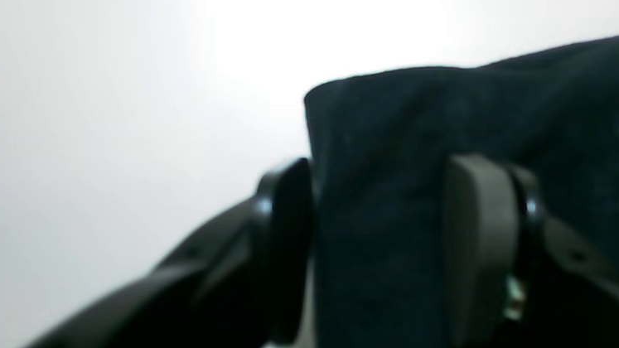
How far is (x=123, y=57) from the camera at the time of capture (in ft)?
0.53

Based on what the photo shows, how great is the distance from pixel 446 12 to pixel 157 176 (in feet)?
0.36

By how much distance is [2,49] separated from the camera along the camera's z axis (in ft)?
0.54

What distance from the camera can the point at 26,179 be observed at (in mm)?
154

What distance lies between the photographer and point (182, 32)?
6.33 inches

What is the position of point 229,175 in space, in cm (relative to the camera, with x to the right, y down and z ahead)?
(-2.4, 0.1, 14.7)

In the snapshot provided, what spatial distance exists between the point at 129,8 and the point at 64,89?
34 mm

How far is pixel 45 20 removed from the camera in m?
0.17

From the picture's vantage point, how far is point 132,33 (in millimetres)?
162

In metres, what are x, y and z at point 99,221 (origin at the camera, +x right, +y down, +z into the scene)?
(-0.062, 0.015, 0.148)

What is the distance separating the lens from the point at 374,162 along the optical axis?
0.13 metres

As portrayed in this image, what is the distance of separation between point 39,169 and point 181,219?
1.85 inches

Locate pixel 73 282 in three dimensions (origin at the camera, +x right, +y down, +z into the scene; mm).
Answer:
(-69, 33, 144)

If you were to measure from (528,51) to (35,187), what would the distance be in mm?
163

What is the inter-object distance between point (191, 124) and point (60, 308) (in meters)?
0.07

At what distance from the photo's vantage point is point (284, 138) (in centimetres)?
14.8

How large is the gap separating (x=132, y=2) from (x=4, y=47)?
42 millimetres

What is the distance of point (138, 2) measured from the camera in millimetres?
165
